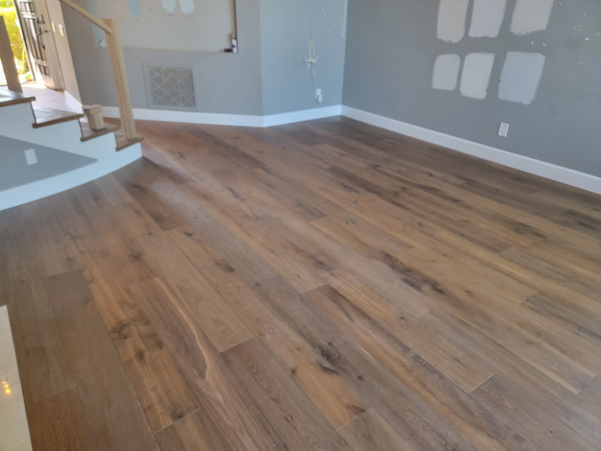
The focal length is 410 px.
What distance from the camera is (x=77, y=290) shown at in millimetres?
2039

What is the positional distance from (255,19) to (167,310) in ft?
11.7

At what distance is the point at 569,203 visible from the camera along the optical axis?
3146mm

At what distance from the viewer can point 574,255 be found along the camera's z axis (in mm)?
2482

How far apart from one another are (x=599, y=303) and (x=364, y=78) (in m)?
3.72

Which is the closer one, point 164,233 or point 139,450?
point 139,450

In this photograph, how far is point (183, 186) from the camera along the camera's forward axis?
3246 mm

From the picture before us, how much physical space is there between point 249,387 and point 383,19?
14.2 feet

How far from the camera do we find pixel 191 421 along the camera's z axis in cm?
142

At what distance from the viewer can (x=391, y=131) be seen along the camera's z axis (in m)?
4.84

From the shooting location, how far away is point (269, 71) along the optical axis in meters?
4.65

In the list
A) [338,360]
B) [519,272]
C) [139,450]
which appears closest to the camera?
[139,450]

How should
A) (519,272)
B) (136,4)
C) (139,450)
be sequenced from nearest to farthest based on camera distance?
1. (139,450)
2. (519,272)
3. (136,4)

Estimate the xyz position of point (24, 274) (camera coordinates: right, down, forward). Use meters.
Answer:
(-1.46, 0.26, 2.16)

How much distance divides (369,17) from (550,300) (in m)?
3.84

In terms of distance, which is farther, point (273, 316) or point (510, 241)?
point (510, 241)

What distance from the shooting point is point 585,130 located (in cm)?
326

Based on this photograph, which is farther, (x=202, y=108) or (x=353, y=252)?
(x=202, y=108)

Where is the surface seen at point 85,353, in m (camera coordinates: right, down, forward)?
(-0.89, 0.53, 1.68)

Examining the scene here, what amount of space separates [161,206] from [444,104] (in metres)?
3.03

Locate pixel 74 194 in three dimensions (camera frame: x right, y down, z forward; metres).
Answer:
(-1.70, -0.24, 3.07)

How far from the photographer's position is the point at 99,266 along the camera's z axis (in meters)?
2.24

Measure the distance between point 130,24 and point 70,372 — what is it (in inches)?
169
